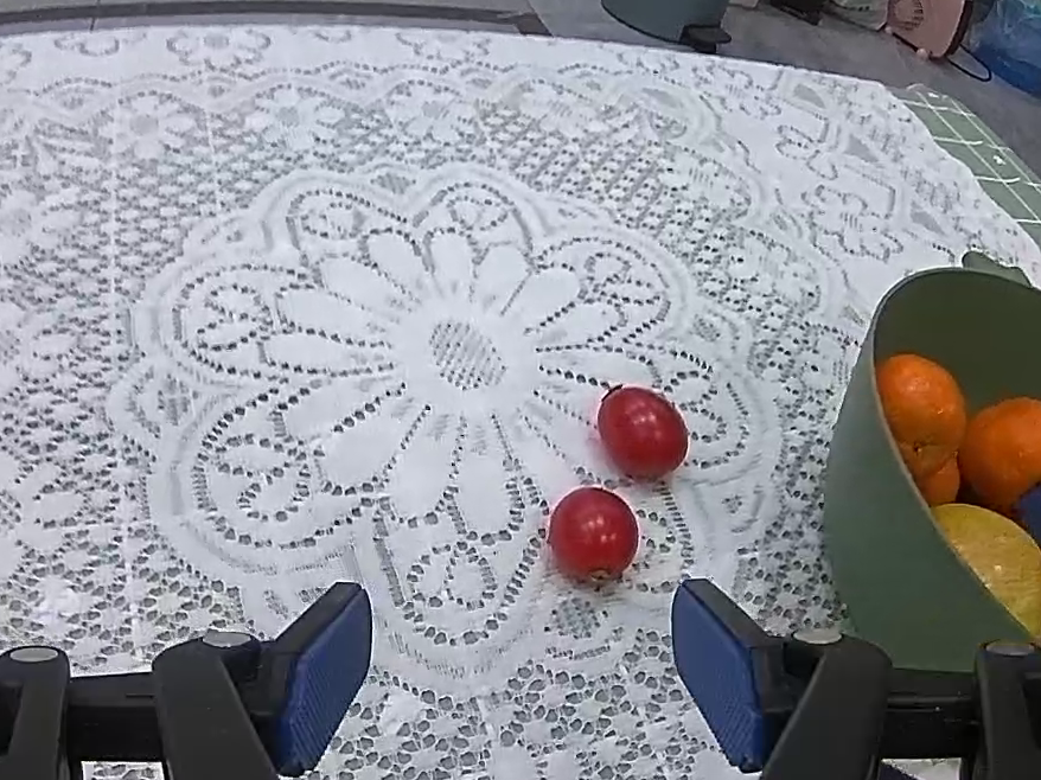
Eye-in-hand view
To grasp the red cherry tomato located at x=644, y=435, what opening width is needed? Answer in cm. 3
Which is closer to the camera if you compare the red cherry tomato located at x=644, y=435 and the yellow-green fruit located at x=992, y=548? yellow-green fruit
distance the red cherry tomato located at x=644, y=435 and the green bowl located at x=1006, y=339
Answer in cm. 17
